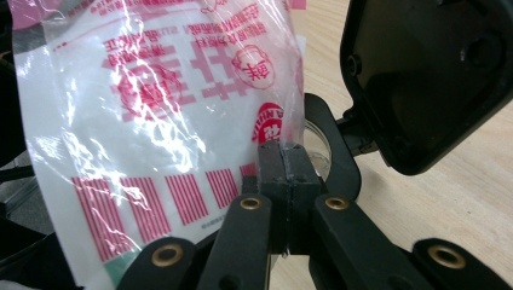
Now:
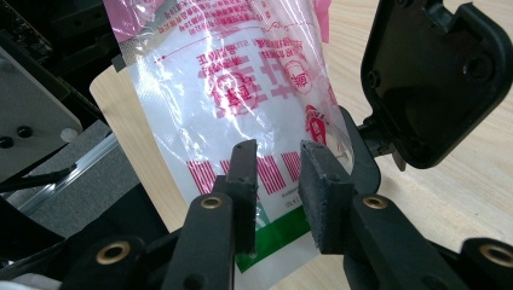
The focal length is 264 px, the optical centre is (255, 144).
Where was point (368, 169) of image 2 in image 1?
[347, 172]
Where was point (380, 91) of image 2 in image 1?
[362, 78]
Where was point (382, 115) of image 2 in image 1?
[364, 107]
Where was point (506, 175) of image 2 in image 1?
[502, 169]
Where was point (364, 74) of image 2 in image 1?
[343, 59]
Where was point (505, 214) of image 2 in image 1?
[499, 212]
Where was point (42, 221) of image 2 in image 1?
[32, 213]
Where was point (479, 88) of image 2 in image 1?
[482, 81]
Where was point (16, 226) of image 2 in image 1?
out of view
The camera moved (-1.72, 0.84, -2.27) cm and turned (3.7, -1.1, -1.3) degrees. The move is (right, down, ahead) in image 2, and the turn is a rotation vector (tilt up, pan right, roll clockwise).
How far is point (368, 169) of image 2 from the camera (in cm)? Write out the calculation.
Match in image 1: (347, 172)
Lens distortion: small
Without the rotation = (347, 172) rotated by (-3.7, 1.1, 1.3) degrees = (353, 192)
Disparity in y = 192 - 169 = 23 px
Pixels from centre = 192 - 144 = 48 px
Depth = (focal length · move down - pixels from centre · move ahead) / disparity = (264 · 0.84 - 48 · (-2.27)) / 23 = (221.76 - (-108.96)) / 23 = 330.72 / 23 = 14.4 cm
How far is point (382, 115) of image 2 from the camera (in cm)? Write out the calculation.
Match in image 1: (364, 107)
Lens distortion: small
Without the rotation = (364, 107) rotated by (-3.7, 1.1, 1.3) degrees = (370, 127)
Disparity in x = 370 - 382 = -12 px
Pixels from centre = 370 - 255 = 115 px
Depth = (focal length · move right - pixels from centre · move ahead) / disparity = (264 · (-1.72) - 115 · (-2.27)) / (-12) = (-454.08 - (-261.05)) / (-12) = -193.03 / (-12) = 16.1 cm
